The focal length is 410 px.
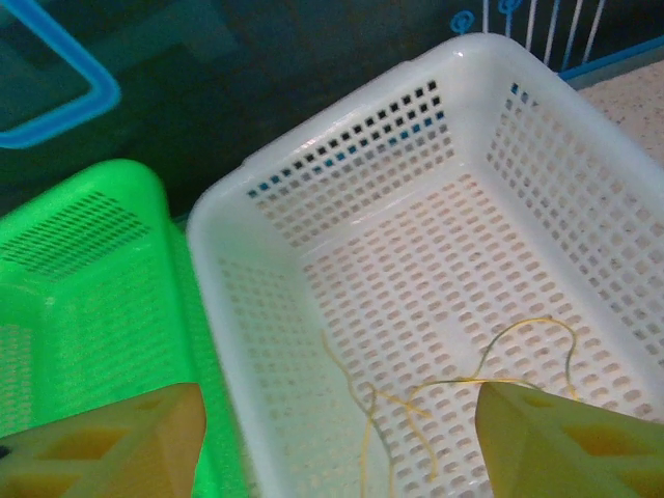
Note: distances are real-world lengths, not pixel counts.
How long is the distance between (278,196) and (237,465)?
20.8 centimetres

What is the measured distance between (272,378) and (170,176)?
0.824 ft

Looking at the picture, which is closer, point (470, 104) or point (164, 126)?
point (470, 104)

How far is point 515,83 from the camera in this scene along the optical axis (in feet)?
0.89

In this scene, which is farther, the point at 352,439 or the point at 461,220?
the point at 461,220

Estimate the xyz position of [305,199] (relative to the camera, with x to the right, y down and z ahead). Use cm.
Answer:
(-2.3, -4.4, 33.5)

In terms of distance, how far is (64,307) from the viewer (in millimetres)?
444

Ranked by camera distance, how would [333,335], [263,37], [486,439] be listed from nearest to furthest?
[486,439]
[263,37]
[333,335]

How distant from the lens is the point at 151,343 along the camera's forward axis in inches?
15.44

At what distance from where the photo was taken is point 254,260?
32.0 cm

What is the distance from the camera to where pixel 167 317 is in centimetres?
39.7

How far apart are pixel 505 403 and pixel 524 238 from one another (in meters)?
0.27

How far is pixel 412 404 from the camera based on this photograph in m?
0.30

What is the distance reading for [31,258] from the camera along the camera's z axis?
412 millimetres

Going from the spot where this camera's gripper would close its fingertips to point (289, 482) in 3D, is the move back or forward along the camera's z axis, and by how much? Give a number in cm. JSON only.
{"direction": "forward", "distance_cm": 12.5}

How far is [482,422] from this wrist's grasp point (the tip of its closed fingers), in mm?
32

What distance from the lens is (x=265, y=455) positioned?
0.22m

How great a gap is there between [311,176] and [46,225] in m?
0.27

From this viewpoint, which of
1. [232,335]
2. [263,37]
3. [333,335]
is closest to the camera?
[232,335]

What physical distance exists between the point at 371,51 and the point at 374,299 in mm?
201

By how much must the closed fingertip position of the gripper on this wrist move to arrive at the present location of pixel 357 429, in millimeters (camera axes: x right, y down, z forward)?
(17, 97, 210)

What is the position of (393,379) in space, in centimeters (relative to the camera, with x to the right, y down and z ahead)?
(4.6, 9.6, 31.0)

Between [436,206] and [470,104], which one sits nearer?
[470,104]

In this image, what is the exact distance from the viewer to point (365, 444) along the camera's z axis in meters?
0.30

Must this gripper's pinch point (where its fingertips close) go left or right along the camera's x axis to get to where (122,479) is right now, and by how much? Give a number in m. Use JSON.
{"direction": "left", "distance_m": 0.034}

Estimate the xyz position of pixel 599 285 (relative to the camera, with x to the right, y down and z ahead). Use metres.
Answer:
(0.179, 0.022, 0.271)

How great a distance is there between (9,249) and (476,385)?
0.45 metres
